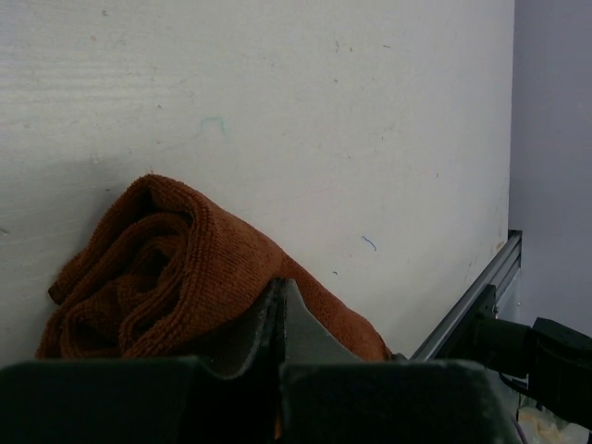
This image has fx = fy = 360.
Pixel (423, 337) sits 36.0 cm from the camera.
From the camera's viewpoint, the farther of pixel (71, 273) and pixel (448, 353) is pixel (448, 353).
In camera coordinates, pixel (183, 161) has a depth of 14.9 cm.
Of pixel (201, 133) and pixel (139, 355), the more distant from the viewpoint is pixel (201, 133).
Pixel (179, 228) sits 11.0 cm from the camera.
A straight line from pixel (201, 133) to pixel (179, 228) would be 6.0 cm long.
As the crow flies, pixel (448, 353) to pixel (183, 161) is 35.3 cm.
